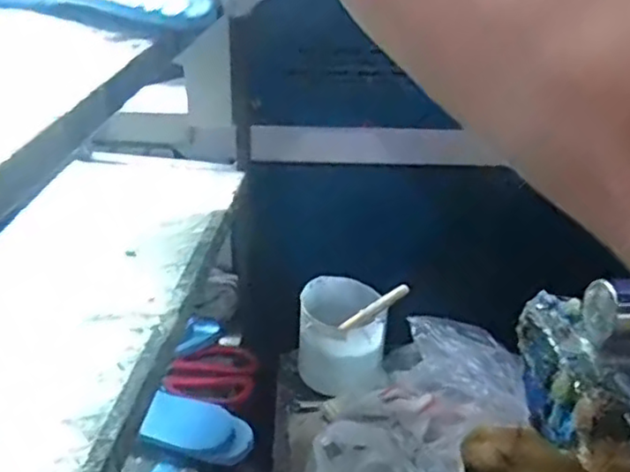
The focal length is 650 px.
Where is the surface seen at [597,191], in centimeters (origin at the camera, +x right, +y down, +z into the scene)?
(12.6, -2.0, 30.1)

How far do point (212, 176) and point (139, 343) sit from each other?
0.931 feet

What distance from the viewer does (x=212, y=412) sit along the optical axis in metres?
0.617

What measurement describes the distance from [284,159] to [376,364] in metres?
0.264

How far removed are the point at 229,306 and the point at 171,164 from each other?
0.596 feet

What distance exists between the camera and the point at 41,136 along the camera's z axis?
26.1cm

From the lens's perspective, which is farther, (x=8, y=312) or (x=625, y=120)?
(x=8, y=312)

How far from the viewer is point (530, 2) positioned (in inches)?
11.47

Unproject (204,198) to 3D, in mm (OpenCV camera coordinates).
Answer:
(-113, -38, 661)

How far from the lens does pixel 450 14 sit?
31.9 cm

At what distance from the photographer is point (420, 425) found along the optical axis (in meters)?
0.570

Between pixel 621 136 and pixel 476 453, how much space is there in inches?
14.05

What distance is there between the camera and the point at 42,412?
405 mm

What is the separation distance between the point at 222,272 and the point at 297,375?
0.175 metres

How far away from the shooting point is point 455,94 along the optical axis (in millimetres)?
338

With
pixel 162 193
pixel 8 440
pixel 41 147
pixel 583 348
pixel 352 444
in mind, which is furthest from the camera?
pixel 162 193

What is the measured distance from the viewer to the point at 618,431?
0.379 metres

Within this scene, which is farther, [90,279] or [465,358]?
[465,358]

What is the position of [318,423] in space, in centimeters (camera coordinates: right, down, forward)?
(0.4, 18.1, 62.7)

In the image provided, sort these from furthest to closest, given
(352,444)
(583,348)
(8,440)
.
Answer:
(352,444) → (583,348) → (8,440)

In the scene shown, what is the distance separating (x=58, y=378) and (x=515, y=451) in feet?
1.224

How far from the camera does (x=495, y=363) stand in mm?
605

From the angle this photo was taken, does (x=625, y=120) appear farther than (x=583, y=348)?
No
